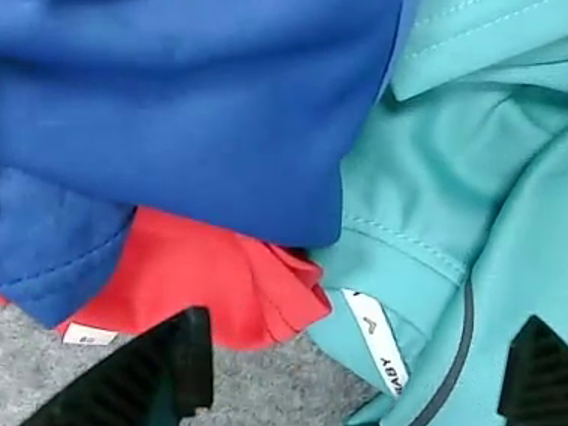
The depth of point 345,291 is 22.9cm.
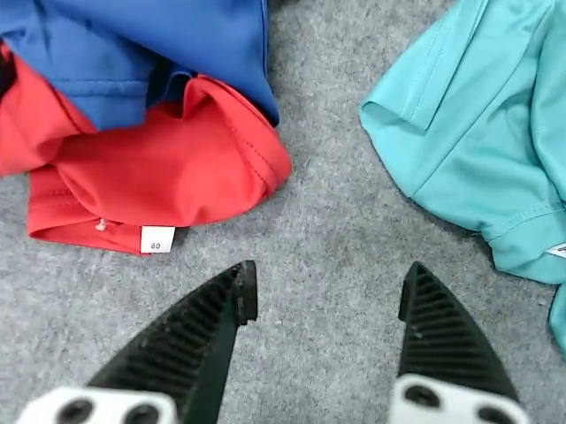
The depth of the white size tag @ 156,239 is 20.2cm.
